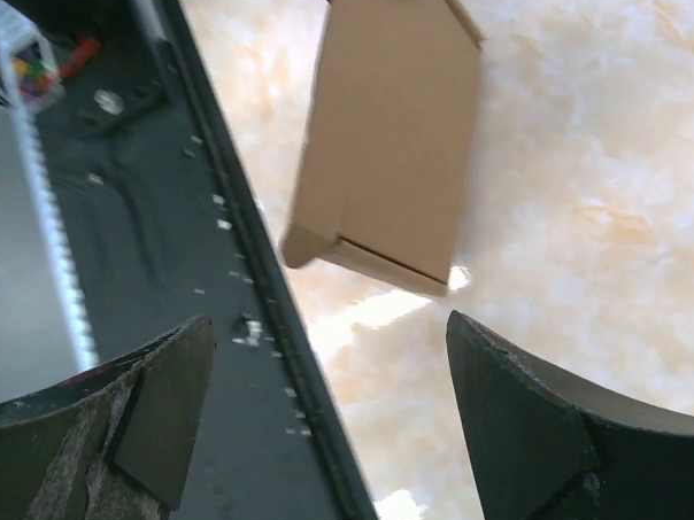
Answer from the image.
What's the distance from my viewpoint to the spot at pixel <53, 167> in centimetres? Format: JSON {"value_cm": 30.8}
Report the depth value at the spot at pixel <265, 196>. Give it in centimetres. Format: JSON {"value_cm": 27.7}
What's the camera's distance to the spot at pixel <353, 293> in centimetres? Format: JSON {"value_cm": 25.7}
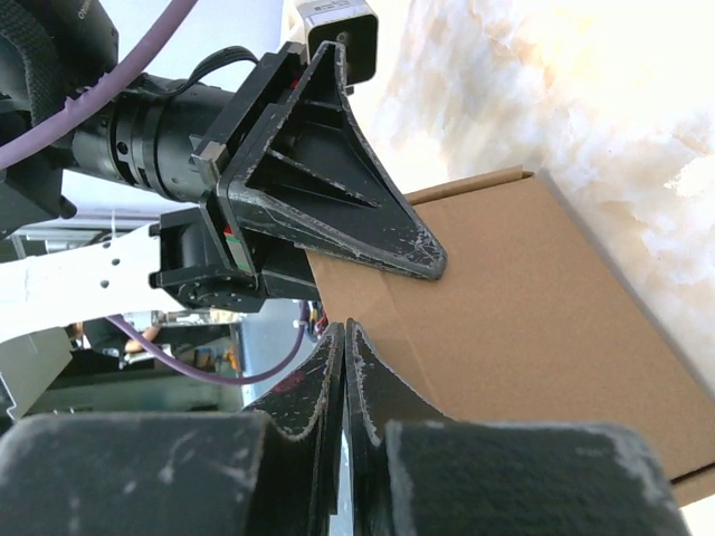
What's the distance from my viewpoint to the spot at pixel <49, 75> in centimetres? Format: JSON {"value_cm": 16.5}
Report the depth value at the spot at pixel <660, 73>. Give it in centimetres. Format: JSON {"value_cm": 15.2}
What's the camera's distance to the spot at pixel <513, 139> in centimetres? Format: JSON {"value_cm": 21.6}
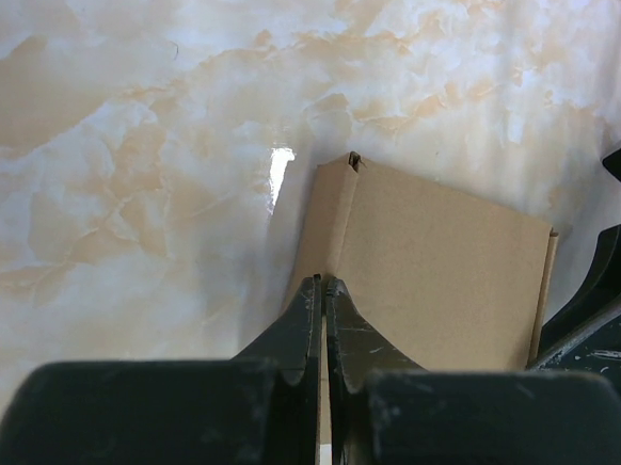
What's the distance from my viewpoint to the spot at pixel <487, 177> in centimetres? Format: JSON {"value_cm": 21.5}
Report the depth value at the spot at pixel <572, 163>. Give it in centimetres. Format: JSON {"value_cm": 24.6}
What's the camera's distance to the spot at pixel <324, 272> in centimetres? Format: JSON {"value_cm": 14.8}
